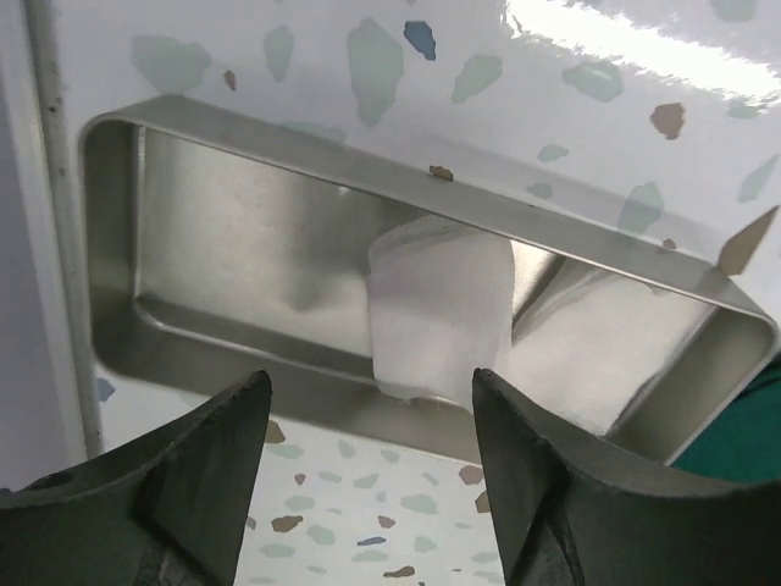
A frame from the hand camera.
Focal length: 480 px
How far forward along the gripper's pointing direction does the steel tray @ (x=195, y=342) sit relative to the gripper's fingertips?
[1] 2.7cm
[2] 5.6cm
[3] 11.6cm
1
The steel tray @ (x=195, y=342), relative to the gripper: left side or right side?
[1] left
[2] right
1
